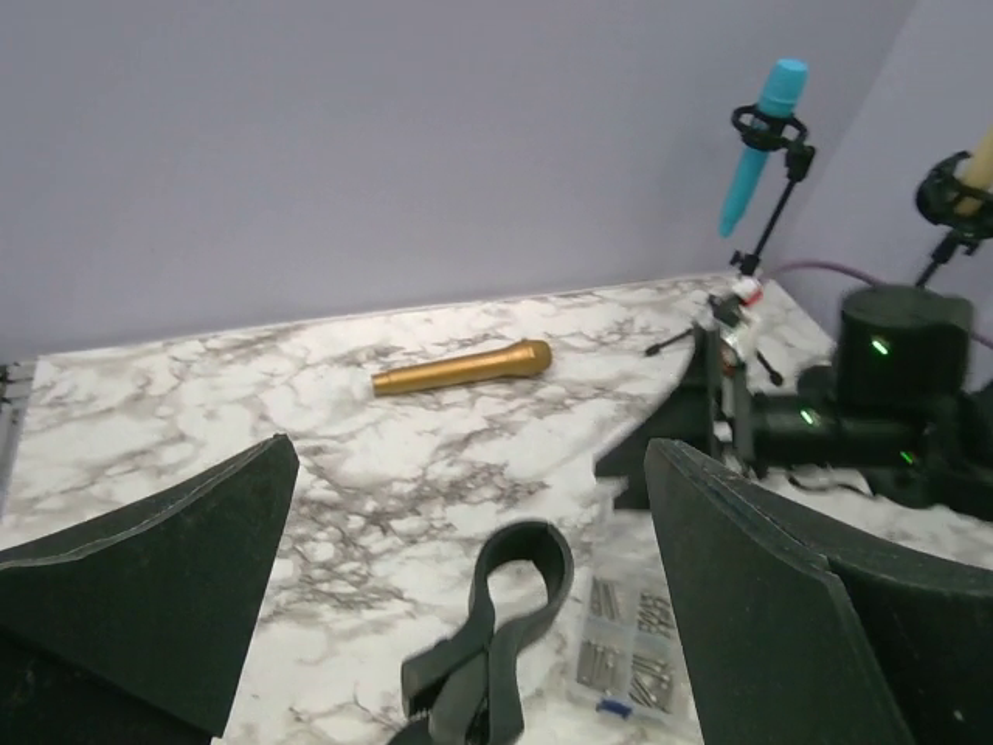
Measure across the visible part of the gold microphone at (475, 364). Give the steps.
Physical span ≈ 23.0 cm
Edge pixels: (373, 378), (551, 355)
Apparent span = √((551 - 373)² + (378 - 355)²) = 179 px
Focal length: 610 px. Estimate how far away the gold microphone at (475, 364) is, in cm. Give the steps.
Depth = focal length × physical span / apparent span = 610 × 23.0 / 179 = 78.4 cm
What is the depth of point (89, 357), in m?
0.742
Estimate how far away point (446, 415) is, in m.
0.753
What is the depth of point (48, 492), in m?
0.612
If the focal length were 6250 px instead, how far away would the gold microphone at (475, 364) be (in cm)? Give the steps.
Depth = focal length × physical span / apparent span = 6250 × 23.0 / 179 = 803.1 cm
